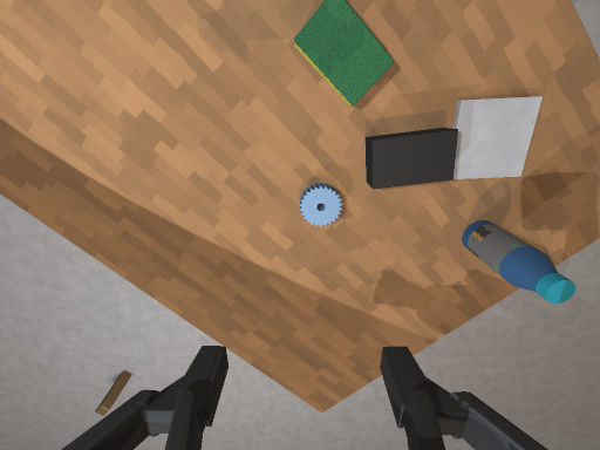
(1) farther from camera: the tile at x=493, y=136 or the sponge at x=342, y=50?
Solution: tile
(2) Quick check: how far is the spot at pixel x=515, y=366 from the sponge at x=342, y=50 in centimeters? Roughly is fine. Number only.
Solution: 238
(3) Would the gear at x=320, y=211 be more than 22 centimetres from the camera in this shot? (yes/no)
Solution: Yes.
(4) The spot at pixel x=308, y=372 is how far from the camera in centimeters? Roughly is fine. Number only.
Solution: 52
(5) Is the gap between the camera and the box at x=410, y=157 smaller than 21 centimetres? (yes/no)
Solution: No.
